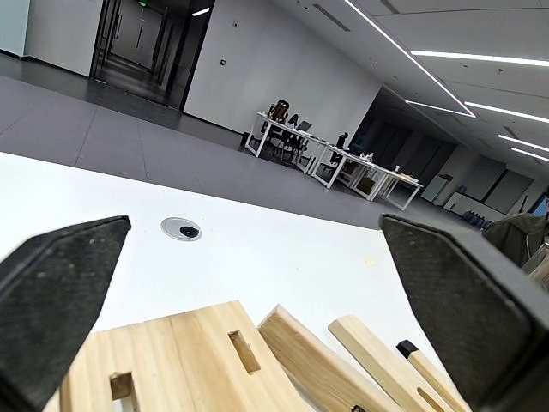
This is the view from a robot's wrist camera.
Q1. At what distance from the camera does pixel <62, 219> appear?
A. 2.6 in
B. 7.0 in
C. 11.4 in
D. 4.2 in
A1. C

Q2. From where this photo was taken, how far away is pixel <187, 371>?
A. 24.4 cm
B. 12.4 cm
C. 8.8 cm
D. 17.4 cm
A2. D

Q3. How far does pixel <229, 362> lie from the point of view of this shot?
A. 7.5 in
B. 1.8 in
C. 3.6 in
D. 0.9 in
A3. A

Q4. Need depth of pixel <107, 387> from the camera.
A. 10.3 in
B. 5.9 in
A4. B

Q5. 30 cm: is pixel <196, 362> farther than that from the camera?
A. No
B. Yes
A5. A

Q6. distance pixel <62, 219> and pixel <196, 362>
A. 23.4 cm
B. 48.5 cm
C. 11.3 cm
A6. A

